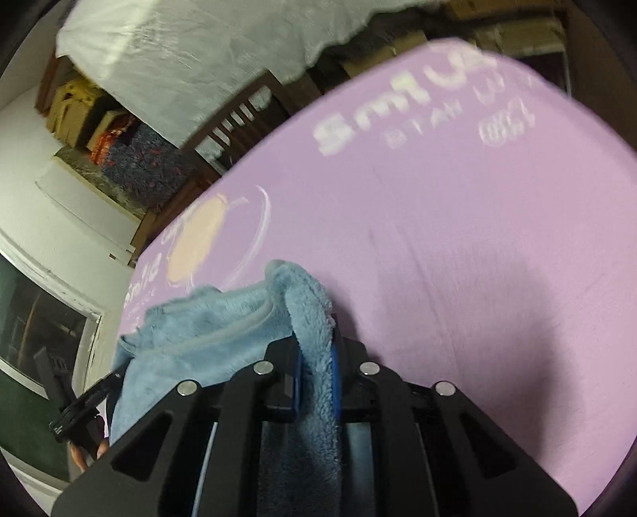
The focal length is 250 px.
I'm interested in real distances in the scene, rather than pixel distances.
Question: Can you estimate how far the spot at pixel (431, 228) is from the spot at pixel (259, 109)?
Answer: It's about 812 mm.

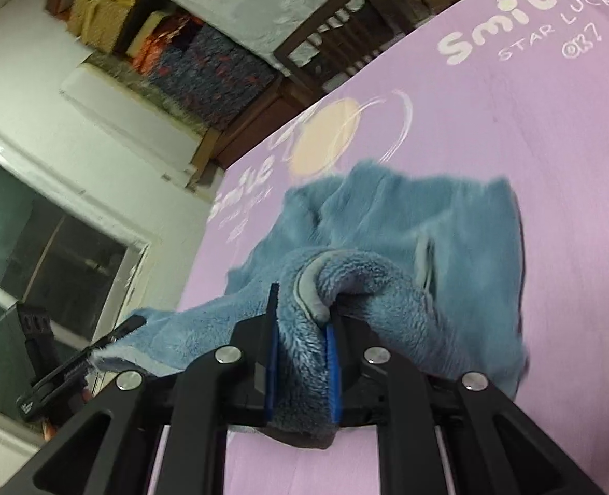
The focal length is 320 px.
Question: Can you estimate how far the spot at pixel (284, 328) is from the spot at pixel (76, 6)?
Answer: It's about 1791 mm.

